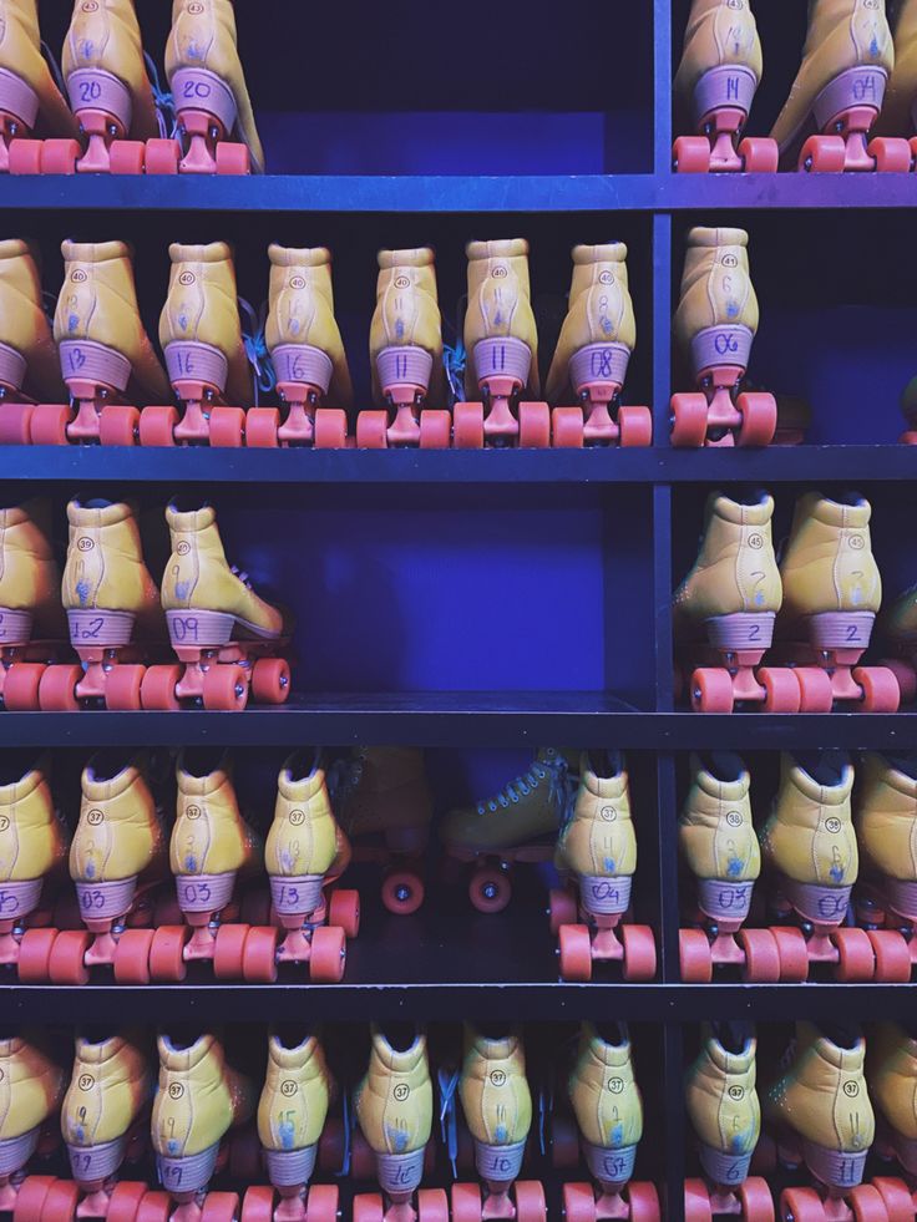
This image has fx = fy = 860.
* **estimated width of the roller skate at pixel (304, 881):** 10 cm
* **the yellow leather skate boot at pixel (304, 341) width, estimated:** 8 cm
